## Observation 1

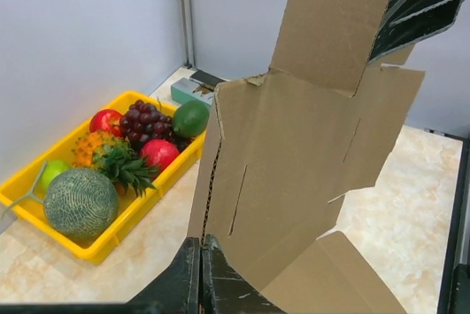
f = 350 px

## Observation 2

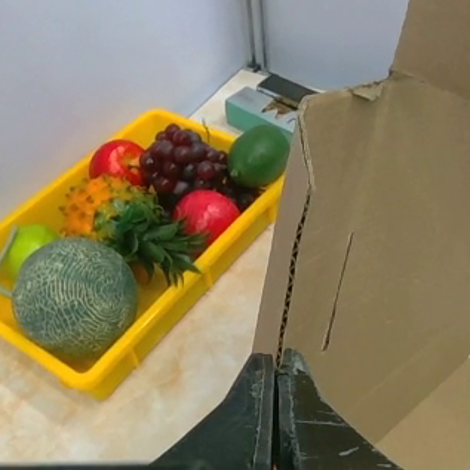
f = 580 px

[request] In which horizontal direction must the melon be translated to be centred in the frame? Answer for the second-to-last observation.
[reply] right
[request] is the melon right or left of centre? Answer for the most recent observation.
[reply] left
